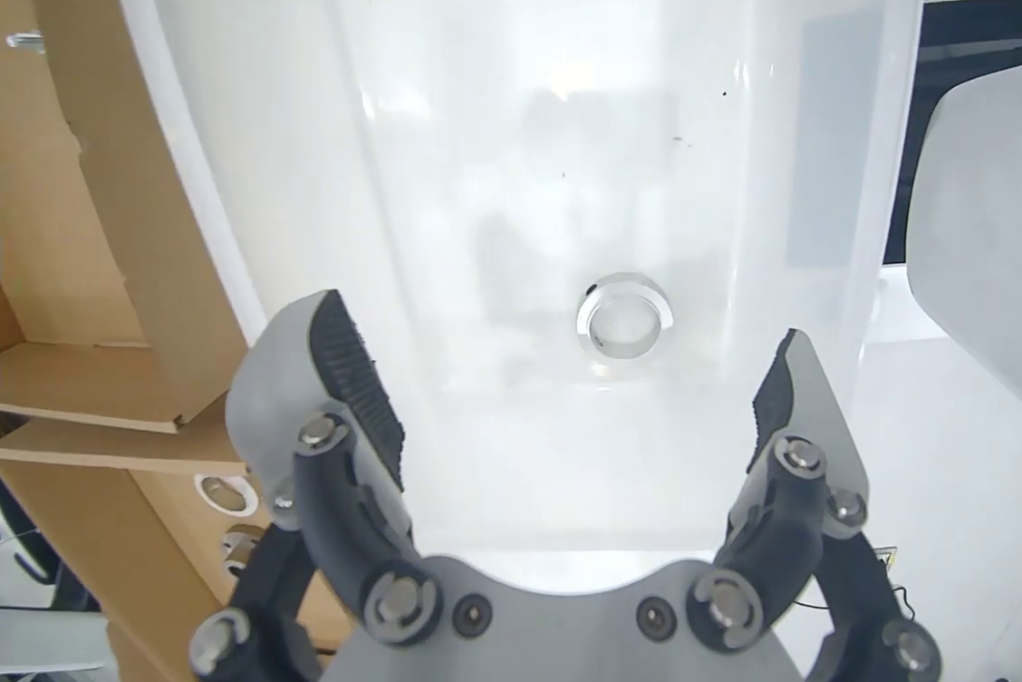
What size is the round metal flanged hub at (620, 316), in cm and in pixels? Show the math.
True size ≈ 4.7 cm
Endpoints: (577, 316), (672, 316)
Size in pixels = 672 − 577 = 95 px
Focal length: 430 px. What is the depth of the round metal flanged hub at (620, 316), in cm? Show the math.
Distance = focal length × true size ÷ size in pixels = 430 × 4.7 ÷ 95 = 21.3 cm
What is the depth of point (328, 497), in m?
0.069
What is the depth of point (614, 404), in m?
0.253
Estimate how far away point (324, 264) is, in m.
0.235
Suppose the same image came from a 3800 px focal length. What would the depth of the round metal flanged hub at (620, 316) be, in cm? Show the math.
Distance = focal length × true size ÷ size in pixels = 3800 × 4.7 ÷ 95 = 188.0 cm
